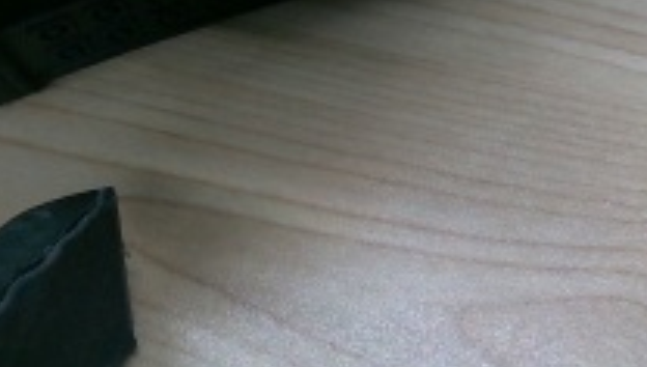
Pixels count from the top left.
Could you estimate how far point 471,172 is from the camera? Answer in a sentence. The distance from the camera to point 471,172 comes out to 4.4 inches.
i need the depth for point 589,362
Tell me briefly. From the lens, point 589,362 is about 3.8 inches away.
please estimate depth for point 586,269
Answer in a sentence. From where the picture was taken, point 586,269 is about 4.0 inches away.
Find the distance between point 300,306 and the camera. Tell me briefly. Measured from the camera, point 300,306 is 4.1 inches away.
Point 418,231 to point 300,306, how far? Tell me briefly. The distance from point 418,231 to point 300,306 is 0.9 inches.
